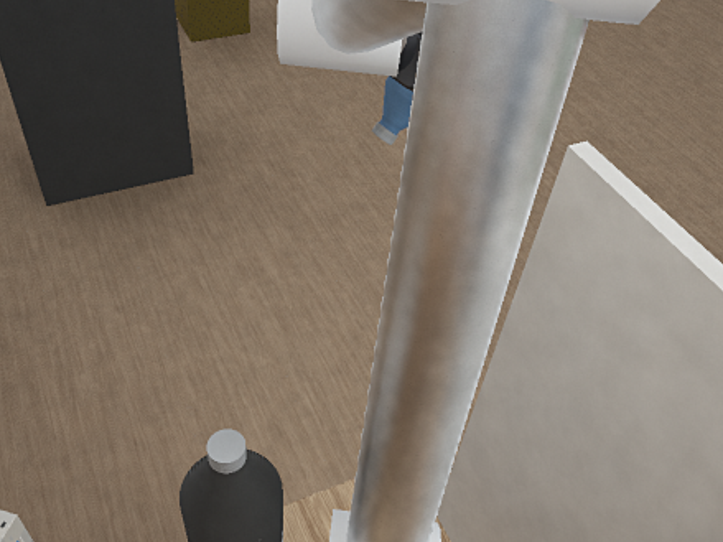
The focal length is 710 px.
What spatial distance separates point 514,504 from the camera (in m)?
0.875

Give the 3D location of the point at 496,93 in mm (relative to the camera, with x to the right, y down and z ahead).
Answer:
(54, -71, 291)

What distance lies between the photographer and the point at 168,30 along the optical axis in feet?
7.550

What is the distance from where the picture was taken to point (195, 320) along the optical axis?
223.2 centimetres

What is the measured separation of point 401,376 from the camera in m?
0.411

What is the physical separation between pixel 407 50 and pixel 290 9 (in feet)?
0.518

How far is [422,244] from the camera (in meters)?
0.351

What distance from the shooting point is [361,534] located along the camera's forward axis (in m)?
0.538

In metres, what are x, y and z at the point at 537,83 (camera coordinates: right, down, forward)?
(0.070, -0.075, 0.290)

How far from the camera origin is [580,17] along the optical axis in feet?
0.912

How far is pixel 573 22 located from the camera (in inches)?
11.03
